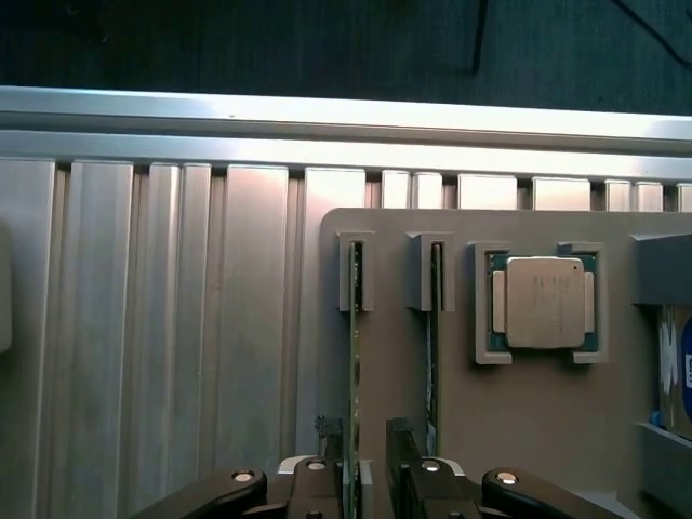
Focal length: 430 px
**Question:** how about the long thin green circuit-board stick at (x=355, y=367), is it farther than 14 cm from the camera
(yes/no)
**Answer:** Yes

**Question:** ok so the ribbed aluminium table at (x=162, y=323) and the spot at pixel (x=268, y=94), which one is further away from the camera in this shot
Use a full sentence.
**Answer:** Between the spot at pixel (x=268, y=94) and the ribbed aluminium table at (x=162, y=323), the one that lies farther from the camera is the spot at pixel (x=268, y=94).

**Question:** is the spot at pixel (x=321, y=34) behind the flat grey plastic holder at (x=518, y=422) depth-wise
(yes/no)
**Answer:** Yes

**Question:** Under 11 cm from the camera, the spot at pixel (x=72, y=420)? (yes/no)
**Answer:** No

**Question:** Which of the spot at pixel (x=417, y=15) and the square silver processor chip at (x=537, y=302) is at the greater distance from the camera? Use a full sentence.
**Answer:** Of the spot at pixel (x=417, y=15) and the square silver processor chip at (x=537, y=302), the camera is farther from the spot at pixel (x=417, y=15).

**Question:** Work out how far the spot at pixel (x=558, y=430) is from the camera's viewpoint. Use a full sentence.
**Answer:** The distance from the camera to the spot at pixel (x=558, y=430) is 21.1 cm.

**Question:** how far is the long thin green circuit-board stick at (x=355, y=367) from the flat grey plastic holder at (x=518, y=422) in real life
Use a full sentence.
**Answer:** The long thin green circuit-board stick at (x=355, y=367) lies at a distance from the flat grey plastic holder at (x=518, y=422) of about 9.0 cm.

